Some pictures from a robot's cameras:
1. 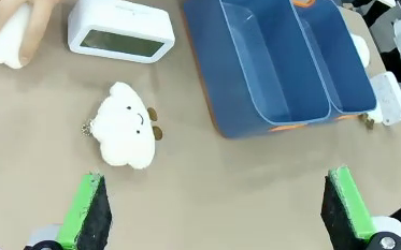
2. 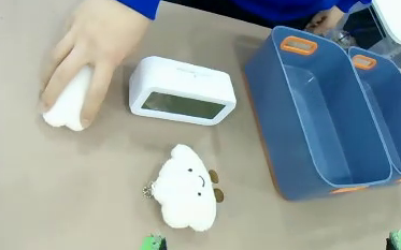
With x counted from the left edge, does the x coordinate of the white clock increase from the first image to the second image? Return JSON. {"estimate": "yes"}
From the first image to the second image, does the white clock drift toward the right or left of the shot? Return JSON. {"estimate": "right"}
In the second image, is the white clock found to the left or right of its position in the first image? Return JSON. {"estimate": "right"}
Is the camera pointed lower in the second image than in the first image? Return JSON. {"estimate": "no"}
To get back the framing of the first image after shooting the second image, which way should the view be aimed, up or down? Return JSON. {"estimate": "down"}
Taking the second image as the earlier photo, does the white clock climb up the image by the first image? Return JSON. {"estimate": "yes"}
